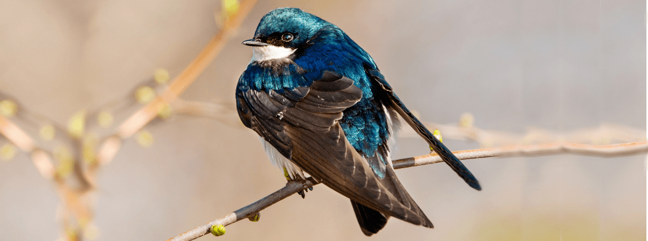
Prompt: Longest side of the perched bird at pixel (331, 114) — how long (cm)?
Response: 12.2

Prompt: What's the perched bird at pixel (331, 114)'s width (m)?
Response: 0.065

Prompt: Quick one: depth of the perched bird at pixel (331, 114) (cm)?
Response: 28.8

